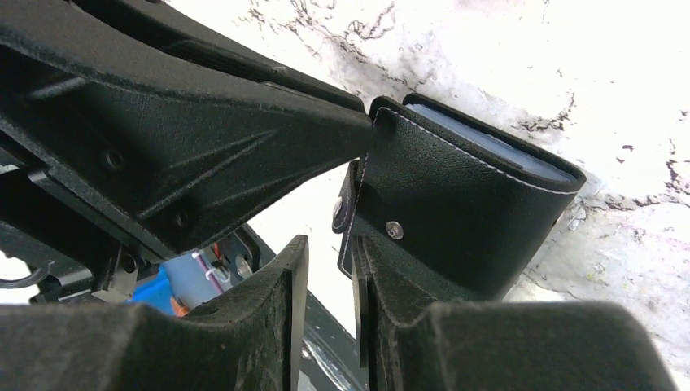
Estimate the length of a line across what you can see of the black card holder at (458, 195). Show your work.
Actual span ≈ 8.2 cm
Opposite edges: (348, 171), (540, 244)
Span in the image = √((540 - 348)² + (244 - 171)²) = 205 px
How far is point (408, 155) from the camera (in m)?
0.131
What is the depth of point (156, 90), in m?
0.082
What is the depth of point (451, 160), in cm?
12.0
